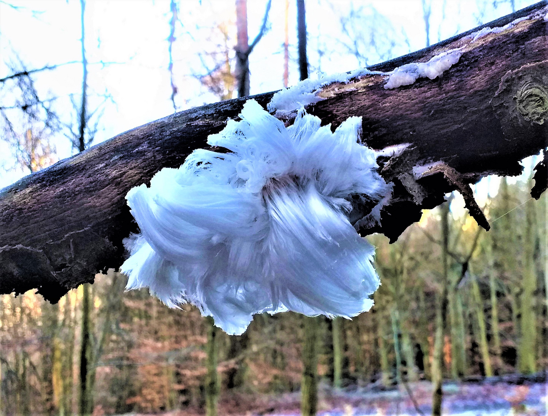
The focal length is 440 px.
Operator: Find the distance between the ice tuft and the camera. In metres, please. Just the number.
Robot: 0.140
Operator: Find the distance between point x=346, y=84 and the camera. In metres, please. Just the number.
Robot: 0.162
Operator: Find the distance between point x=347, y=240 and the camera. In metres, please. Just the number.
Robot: 0.138
